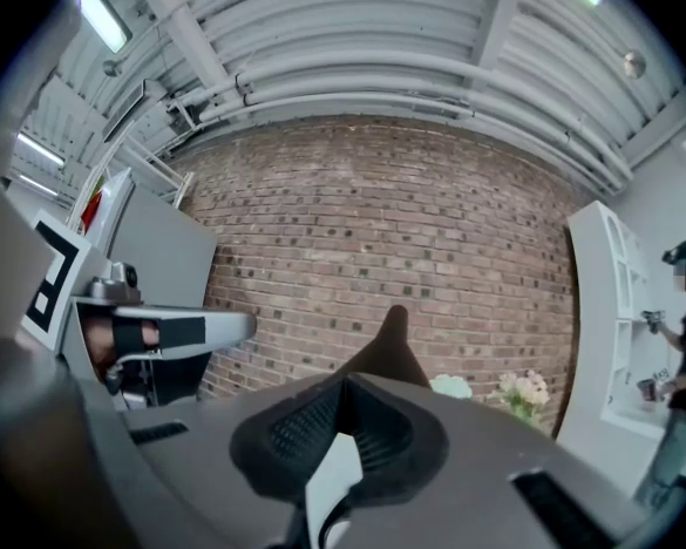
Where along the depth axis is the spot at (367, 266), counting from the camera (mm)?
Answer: 762 millimetres
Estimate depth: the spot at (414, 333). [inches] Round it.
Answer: 27 inches
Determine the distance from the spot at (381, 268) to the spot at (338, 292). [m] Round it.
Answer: 0.22 metres
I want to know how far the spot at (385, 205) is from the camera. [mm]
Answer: 820 millimetres
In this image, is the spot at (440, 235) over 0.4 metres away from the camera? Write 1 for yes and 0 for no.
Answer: 1
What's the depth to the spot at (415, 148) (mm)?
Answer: 894 millimetres
